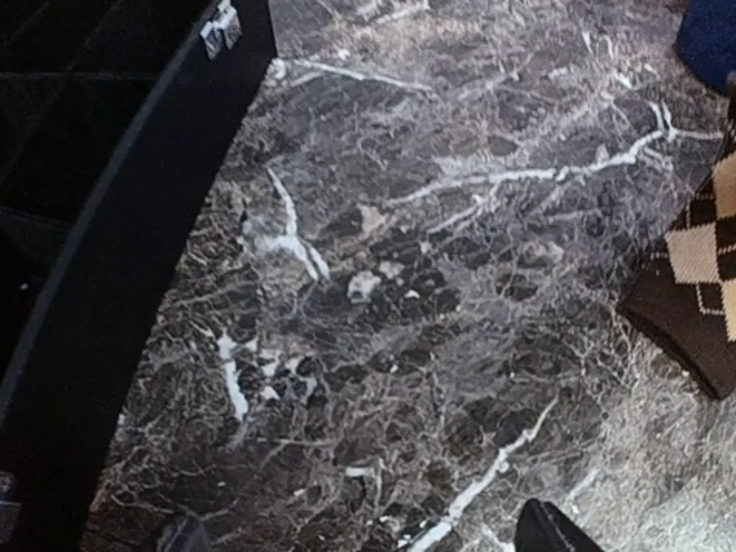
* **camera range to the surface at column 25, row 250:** 21 cm
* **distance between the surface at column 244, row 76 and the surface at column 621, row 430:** 26 cm
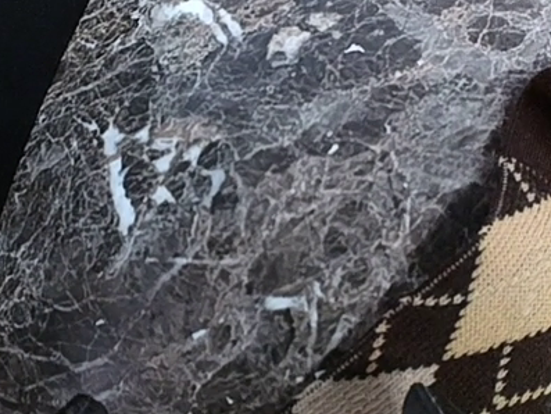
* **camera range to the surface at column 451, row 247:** 12 cm
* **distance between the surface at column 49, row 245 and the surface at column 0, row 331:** 4 cm
